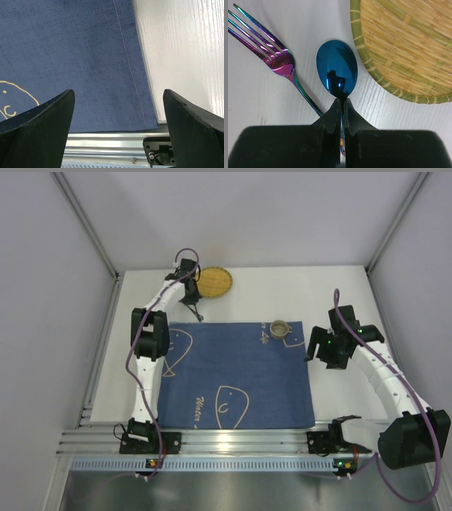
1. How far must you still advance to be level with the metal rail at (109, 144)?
3.9 cm
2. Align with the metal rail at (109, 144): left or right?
Left
